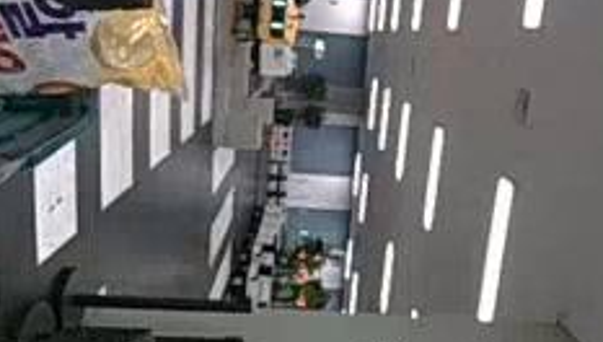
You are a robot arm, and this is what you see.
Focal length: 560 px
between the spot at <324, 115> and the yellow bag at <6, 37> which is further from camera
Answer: the spot at <324, 115>
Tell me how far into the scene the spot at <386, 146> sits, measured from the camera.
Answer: 1005cm
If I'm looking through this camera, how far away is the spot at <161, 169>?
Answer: 446cm
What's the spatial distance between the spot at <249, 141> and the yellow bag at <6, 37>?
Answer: 638cm
